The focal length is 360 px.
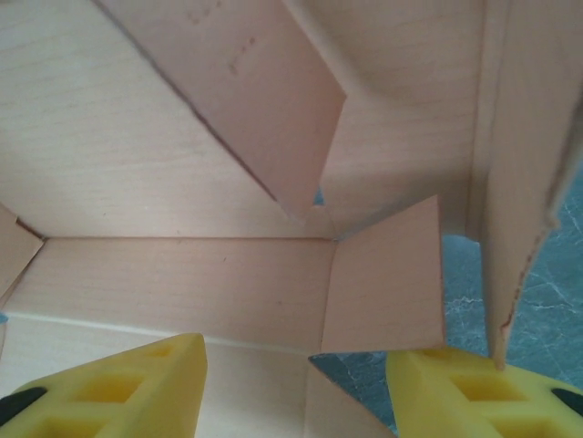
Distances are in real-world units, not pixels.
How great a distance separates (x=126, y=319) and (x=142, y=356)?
0.203 feet

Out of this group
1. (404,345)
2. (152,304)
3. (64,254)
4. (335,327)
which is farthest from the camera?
(64,254)

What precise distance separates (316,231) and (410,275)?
42 mm

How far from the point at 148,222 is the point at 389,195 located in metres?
0.091

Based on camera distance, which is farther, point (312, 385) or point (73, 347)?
point (73, 347)

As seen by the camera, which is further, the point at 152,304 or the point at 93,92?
the point at 152,304

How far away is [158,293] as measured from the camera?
13.2 centimetres

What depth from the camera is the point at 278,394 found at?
0.106 metres

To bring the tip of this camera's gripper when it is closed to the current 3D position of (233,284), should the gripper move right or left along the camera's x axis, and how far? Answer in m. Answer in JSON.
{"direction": "left", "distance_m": 0.022}

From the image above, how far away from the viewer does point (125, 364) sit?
0.239 ft

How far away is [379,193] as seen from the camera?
0.337 ft

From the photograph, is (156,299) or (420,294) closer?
(420,294)

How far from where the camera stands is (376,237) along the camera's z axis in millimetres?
105

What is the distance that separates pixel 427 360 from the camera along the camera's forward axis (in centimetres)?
7.4

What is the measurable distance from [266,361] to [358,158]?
67 millimetres

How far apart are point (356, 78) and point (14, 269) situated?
171mm

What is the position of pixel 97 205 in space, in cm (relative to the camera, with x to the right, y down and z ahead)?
(-7.6, -0.4, 13.6)

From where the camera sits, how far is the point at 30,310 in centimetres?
15.0

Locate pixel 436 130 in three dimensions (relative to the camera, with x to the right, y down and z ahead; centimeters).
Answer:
(3.3, -2.0, 8.2)

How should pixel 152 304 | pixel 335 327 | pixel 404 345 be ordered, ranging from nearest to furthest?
pixel 404 345 → pixel 335 327 → pixel 152 304

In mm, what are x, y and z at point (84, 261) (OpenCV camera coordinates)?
(-92, 20, 154)

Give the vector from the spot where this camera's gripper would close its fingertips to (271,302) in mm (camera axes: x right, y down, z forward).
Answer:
(-8, -7, 23)

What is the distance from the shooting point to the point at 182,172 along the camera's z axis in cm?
11.0

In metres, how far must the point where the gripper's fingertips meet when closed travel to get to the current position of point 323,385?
0.020

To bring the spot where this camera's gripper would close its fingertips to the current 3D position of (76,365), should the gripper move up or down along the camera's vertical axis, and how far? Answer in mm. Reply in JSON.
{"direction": "down", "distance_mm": 21}

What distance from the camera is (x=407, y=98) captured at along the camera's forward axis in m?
0.077

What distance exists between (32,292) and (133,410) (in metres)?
0.132
